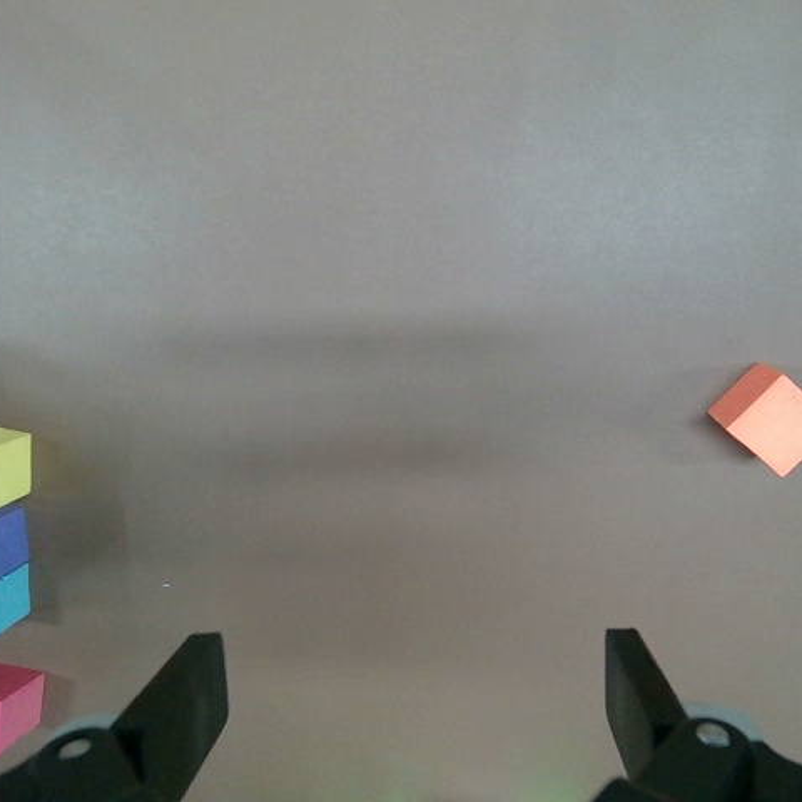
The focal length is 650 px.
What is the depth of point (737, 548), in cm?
58.3
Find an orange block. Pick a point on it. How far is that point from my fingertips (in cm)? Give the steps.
Where the fingertips would meet: at (417, 639), depth ≈ 16.4 cm
Orange block: at (766, 410), depth ≈ 50.3 cm
Ahead = object depth − fingertip depth = 50.3 − 16.4 = 33.9 cm
Right of the fingertips ≈ 25.0 cm
Down from the fingertips ≈ -5.5 cm
Total distance = √(ahead² + right² + down²) = √(33.9² + 25.0² + (-5.5)²) = 42.5 cm
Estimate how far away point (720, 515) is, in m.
0.578
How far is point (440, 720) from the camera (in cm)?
65.6
